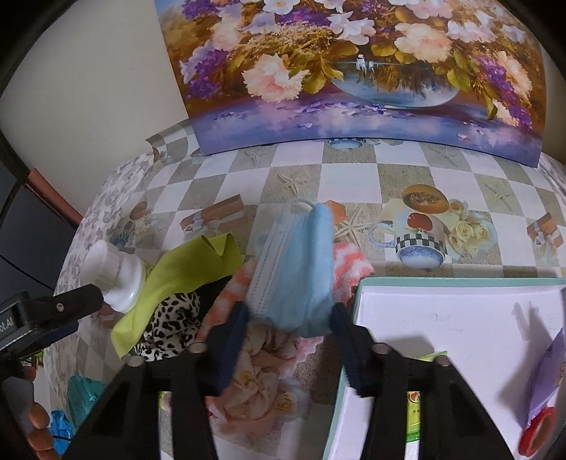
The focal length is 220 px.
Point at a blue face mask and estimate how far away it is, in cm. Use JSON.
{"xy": [289, 294], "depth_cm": 12.3}
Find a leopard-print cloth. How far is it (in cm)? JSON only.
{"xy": [173, 326], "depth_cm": 11.8}
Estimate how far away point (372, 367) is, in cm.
6.8
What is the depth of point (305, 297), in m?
0.119
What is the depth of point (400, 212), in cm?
19.0
